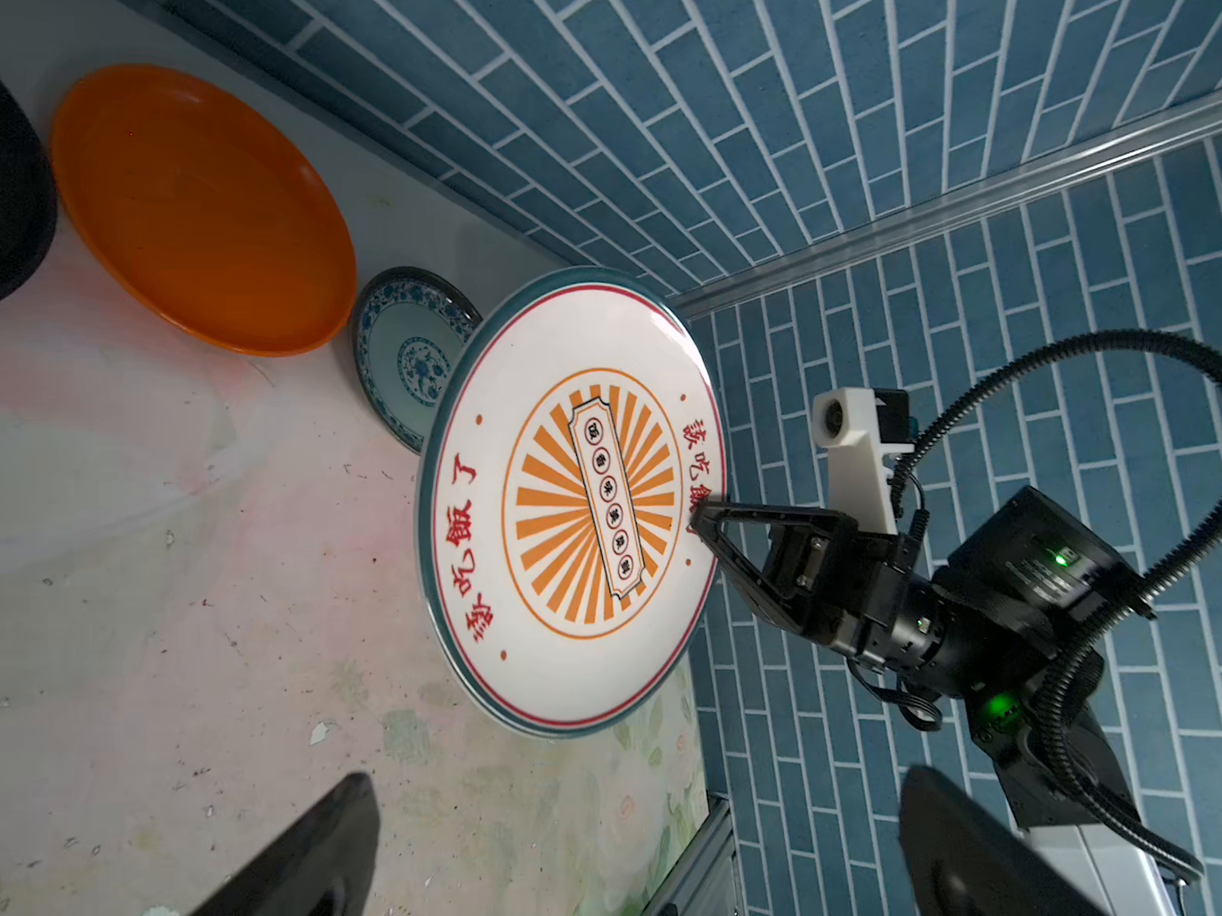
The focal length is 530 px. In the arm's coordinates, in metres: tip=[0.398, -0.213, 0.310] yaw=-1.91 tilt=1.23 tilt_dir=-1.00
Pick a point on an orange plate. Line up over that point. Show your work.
Orange plate: pixel (200, 204)
Where the gripper would land: (38, 748)
Error right in the picture ≈ -0.013 m (as if seen from straight overhead; perspective puts the point's pixel right of the landing spot)
Error up in the picture ≈ 0.272 m
Picture right, in the arm's axes = (cos(yaw), sin(yaw)) = (cos(-1.91), sin(-1.91)) = (-0.333, -0.943)
Picture up, in the arm's axes = (-sin(yaw), cos(yaw)) = (0.943, -0.333)
Move = error right · picture right + error up · picture up = -0.013 · (-0.333, -0.943) + 0.272 · (0.943, -0.333) = (0.261, -0.078) m
Target = tip + move = (0.398, -0.213) + (0.261, -0.078) = (0.659, -0.291) m
Length of the move = √(0.261² + (-0.078)²) = 0.272 m
Lined up before moving (within 0.02 m)? 0.272 ≥ 0.02, so no
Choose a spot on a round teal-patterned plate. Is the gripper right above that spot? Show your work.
Round teal-patterned plate: pixel (416, 319)
Where the gripper would land: (38, 748)
Error right in the picture ≈ 0.134 m
Error up in the picture ≈ 0.291 m
Picture right, in the arm's axes = (cos(yaw), sin(yaw)) = (cos(-1.91), sin(-1.91)) = (-0.333, -0.943)
Picture up, in the arm's axes = (-sin(yaw), cos(yaw)) = (0.943, -0.333)
Move = error right · picture right + error up · picture up = 0.134 · (-0.333, -0.943) + 0.291 · (0.943, -0.333) = (0.230, -0.223) m
Target = tip + move = (0.398, -0.213) + (0.230, -0.223) = (0.628, -0.436) m
Length of the move = √(0.230² + (-0.223)²) = 0.320 m
Lined up (within 0.02 m)? 0.320 ≥ 0.02, so no
